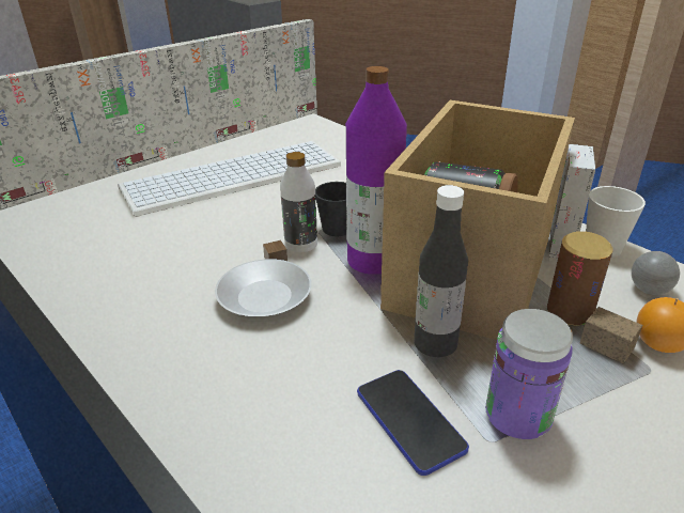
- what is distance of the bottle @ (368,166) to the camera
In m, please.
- 0.822 m
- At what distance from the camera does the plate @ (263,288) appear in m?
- 0.895 m
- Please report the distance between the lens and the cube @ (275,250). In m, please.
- 0.933 m
